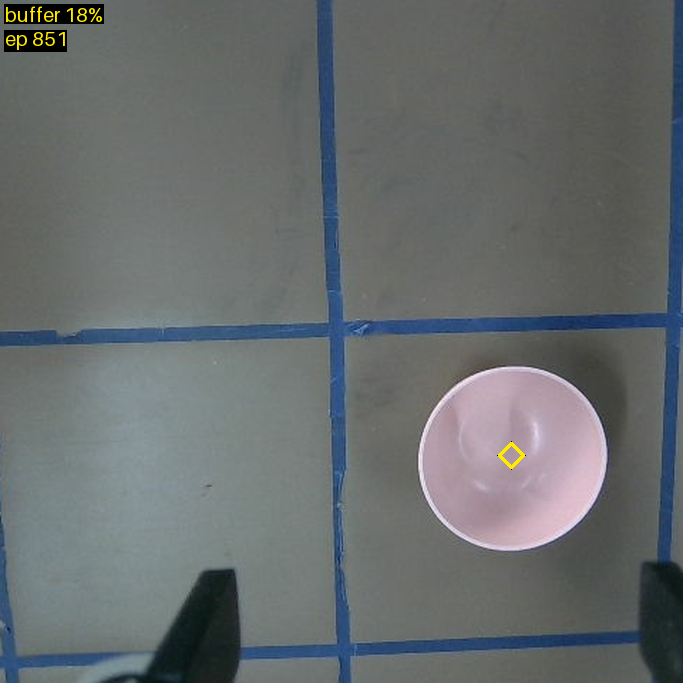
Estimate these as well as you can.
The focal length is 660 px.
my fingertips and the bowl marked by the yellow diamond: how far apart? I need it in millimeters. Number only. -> 318
